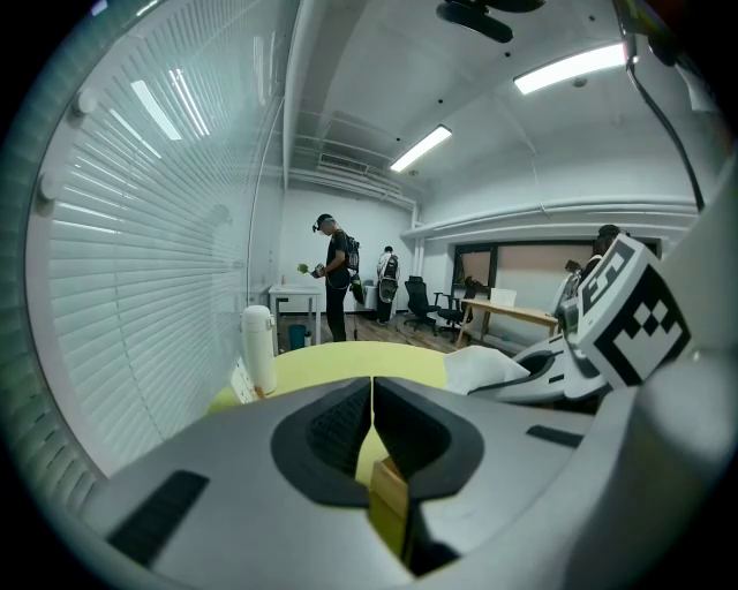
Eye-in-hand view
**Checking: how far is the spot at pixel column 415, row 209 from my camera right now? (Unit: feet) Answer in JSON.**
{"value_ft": 11.9}

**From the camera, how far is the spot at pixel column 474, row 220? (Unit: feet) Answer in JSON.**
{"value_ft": 7.7}

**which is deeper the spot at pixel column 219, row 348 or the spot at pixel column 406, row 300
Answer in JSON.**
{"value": "spot at pixel column 406, row 300"}

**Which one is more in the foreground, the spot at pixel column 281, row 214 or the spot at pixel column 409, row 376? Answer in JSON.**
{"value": "spot at pixel column 409, row 376"}

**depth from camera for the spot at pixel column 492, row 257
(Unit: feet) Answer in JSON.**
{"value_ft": 9.0}

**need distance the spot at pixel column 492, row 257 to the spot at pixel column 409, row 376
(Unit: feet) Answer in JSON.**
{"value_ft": 10.6}

